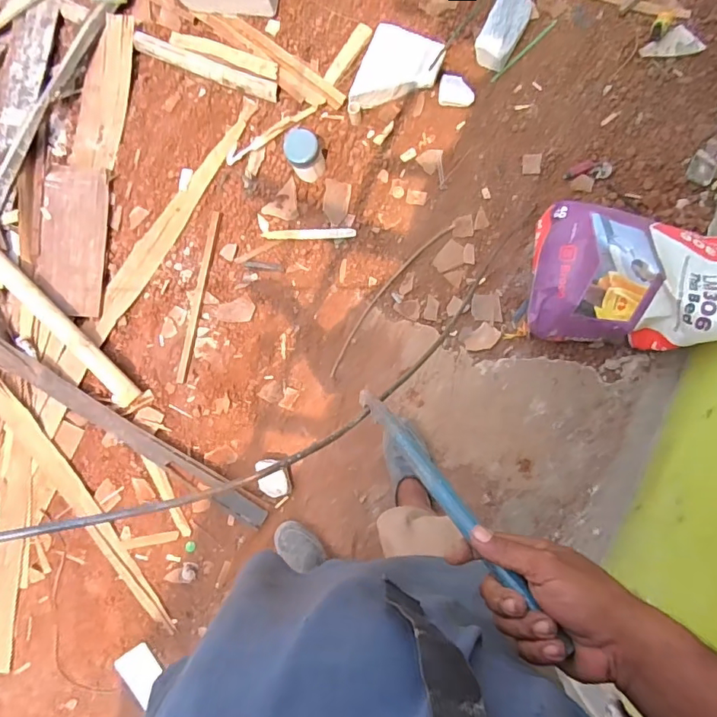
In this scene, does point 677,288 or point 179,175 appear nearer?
point 677,288

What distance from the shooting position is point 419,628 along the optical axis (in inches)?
11.40

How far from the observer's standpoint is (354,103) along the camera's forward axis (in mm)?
1367

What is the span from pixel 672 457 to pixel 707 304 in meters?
0.336

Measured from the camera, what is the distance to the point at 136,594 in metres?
1.311

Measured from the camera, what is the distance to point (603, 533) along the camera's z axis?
1.214 m

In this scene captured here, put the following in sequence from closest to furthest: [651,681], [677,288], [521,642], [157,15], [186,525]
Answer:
[651,681], [521,642], [677,288], [186,525], [157,15]

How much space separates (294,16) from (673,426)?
148.6cm

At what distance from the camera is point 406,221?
1.388 meters

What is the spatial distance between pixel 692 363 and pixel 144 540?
1.449m

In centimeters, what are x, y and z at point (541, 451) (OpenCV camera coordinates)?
(46.0, 23.5, 125.9)

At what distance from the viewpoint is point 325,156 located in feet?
4.623

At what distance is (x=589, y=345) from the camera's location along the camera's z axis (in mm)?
1304

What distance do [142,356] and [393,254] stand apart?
2.469 feet

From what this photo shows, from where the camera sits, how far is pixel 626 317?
115.0 cm

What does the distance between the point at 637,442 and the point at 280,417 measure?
0.925 meters

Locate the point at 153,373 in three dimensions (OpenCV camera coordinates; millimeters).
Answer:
(-568, 41, 1387)

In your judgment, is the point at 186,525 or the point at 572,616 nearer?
the point at 572,616

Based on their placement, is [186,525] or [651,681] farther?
[186,525]

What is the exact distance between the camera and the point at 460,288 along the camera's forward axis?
135.7cm

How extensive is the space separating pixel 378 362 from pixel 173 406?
57.1 centimetres

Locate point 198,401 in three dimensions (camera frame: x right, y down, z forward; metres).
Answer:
(-0.436, 0.117, 1.363)

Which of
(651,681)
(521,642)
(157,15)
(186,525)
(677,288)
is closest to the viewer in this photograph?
(651,681)
